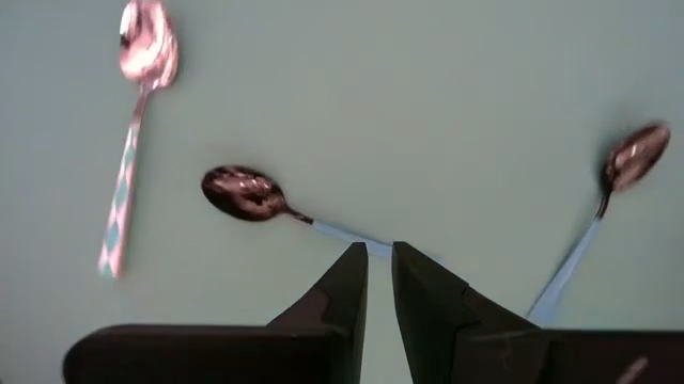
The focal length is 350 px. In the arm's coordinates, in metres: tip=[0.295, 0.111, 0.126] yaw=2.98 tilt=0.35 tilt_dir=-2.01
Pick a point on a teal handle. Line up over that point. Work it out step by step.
Teal handle: pixel (121, 194)
Where the gripper would land: (340, 217)
Gap right in the picture ≈ -0.156 m
Gap up in the picture ≈ 0.018 m
Picture right, in the arm's axes = (cos(yaw), sin(yaw)) = (cos(2.98), sin(2.98)) = (-0.987, 0.161)
Picture up, in the arm's axes = (-sin(yaw), cos(yaw)) = (-0.161, -0.987)
Move = gap right × picture right + gap up × picture up = -0.156 × (-0.987, 0.161) + 0.018 × (-0.161, -0.987) = (0.151, -0.043) m
Goal = tip + move = (0.295, 0.111) + (0.151, -0.043) = (0.446, 0.068) m
Length of the move = √(0.151² + (-0.043)²) = 0.157 m
Lined up before moving (within 0.02 m)? 0.157 ≥ 0.02, so no
